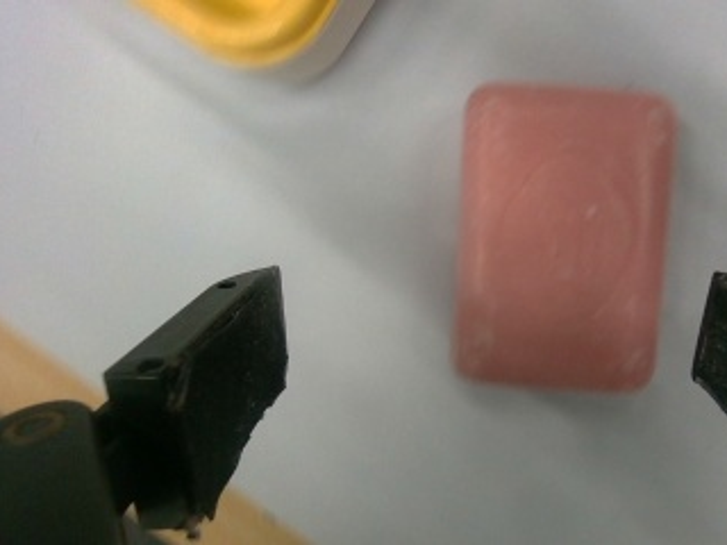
Would shoving the yellow dish near (246, 30) leftward bring it closer to the middle of the picture?
a) no
b) yes
a
Which direction of camera yaw, left or right, would bring the yellow dish near (246, 30) closer to the middle of the image?
a) right
b) left
b
Right or left: which direction should I push the pink soap bar near (566, 239) to widen its gap from the photo's centre line?
a) left
b) right
b
